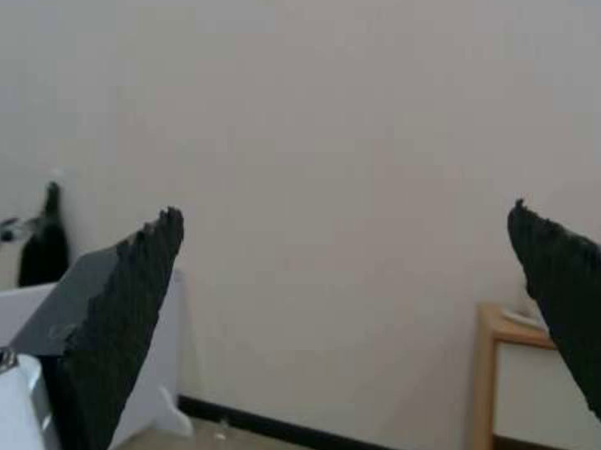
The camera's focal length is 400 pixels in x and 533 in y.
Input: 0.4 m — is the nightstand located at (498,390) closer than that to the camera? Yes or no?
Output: No.
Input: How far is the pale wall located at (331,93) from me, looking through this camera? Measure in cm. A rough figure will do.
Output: Looks like 126 cm.
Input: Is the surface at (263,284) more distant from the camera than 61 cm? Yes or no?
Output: Yes.
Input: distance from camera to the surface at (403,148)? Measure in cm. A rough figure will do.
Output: It's roughly 119 cm from the lens.
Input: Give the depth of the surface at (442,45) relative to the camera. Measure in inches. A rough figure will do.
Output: 45 in.
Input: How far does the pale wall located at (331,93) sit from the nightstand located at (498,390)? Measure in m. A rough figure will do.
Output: I'd say 0.79 m.
